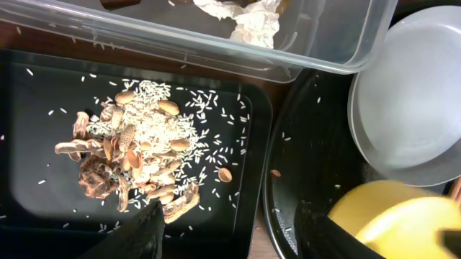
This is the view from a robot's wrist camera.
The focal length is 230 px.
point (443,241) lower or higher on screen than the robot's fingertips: Lower.
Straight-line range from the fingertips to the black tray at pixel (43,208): 24.0 centimetres.
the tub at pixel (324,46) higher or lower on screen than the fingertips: Higher.
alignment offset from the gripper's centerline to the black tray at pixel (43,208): Left by 19.0 centimetres / down by 10.4 centimetres.
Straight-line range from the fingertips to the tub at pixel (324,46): 17.3 centimetres.
